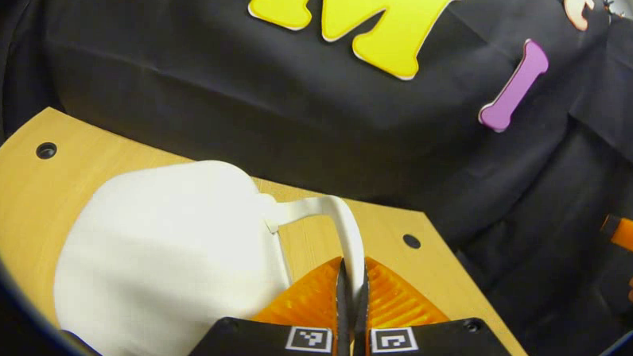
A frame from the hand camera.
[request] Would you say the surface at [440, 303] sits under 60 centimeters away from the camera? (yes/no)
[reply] yes
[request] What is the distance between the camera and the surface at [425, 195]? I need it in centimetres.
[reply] 64.4 centimeters
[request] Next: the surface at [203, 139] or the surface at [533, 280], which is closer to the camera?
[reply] the surface at [203, 139]
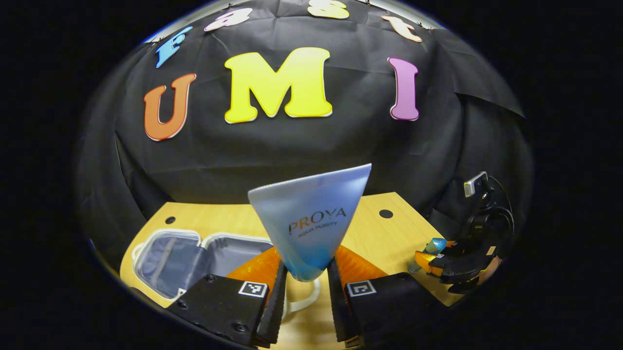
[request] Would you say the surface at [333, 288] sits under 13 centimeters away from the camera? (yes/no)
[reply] yes
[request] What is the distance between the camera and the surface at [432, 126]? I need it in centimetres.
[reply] 47.5 centimeters
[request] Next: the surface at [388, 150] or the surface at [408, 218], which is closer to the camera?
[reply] the surface at [408, 218]
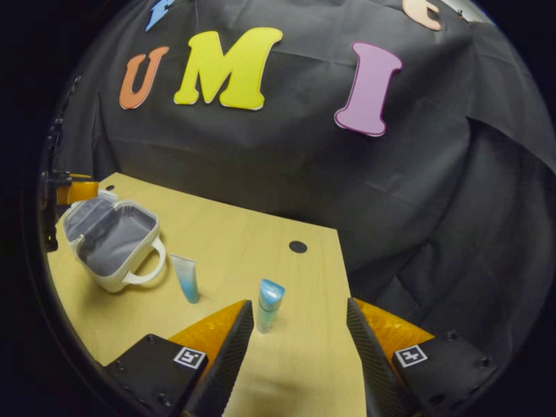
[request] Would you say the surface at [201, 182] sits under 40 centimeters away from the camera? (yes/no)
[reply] no
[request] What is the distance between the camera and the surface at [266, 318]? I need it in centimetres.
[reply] 33.8 centimeters
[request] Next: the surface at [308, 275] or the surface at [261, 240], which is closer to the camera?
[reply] the surface at [308, 275]
